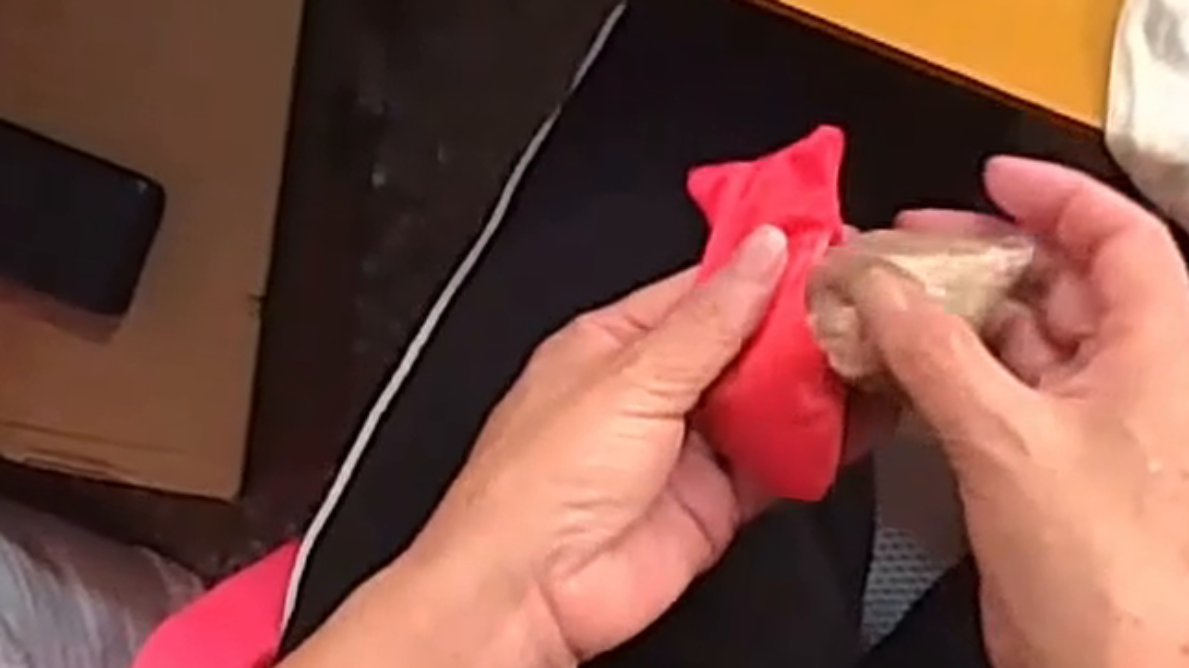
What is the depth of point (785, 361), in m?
0.38
